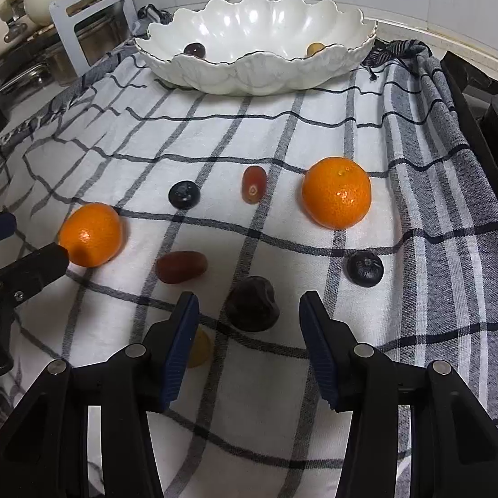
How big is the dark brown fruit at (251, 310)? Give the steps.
Actual span ≈ 2.9 cm
Edge pixels: (243, 277), (257, 332)
Span in pixels = √((257 - 243)² + (332 - 277)²) = 57 px
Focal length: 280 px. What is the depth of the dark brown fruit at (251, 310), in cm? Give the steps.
Distance from the camera = focal length · actual span / span in pixels = 280 · 2.9 / 57 = 14.2 cm
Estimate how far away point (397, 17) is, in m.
0.30
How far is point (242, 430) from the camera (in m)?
0.11
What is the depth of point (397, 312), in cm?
13.1
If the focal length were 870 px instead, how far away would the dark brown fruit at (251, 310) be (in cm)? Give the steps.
Distance from the camera = focal length · actual span / span in pixels = 870 · 2.9 / 57 = 44.3 cm
